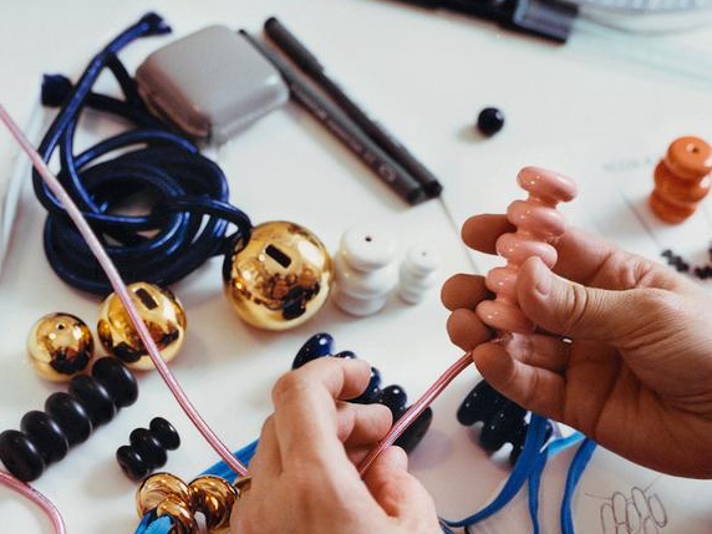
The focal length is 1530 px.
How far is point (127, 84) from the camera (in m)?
0.986
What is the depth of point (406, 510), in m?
0.726
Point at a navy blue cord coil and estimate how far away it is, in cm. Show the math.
Location: (135, 182)
Edge pixels: (90, 62), (167, 284)
Size in pixels = sqrt((167 - 90)^2 + (284 - 62)^2) = 235 px
Physical size ≈ 14.1 cm
Distance = focal length * physical size / size in pixels = 1530 * 14.1 / 235 = 91.8 cm
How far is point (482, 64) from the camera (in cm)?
106.6
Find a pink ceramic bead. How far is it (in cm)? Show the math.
Location: (525, 244)
Edge pixels: (496, 327), (552, 171)
Size in pixels = sqrt((552 - 496)^2 + (327 - 171)^2) = 166 px
Physical size ≈ 8.4 cm
Distance = focal length * physical size / size in pixels = 1530 * 8.4 / 166 = 77.4 cm
